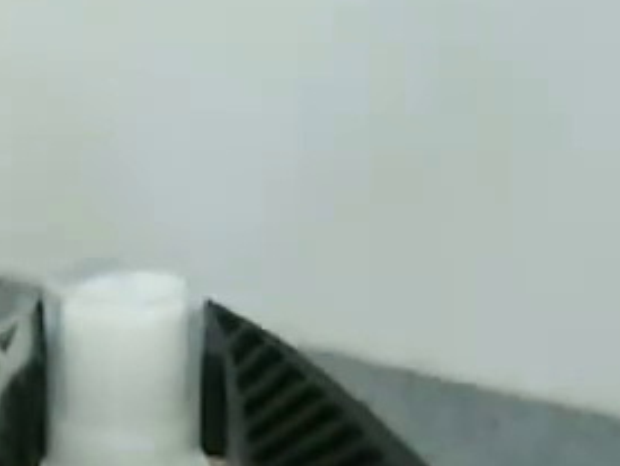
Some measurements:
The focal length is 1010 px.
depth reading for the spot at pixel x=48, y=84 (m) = 0.50
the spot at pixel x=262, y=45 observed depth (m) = 0.51
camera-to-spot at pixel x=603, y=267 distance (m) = 0.62
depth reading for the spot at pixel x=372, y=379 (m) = 0.58
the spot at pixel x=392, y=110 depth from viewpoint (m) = 0.54
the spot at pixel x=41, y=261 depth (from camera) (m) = 0.57
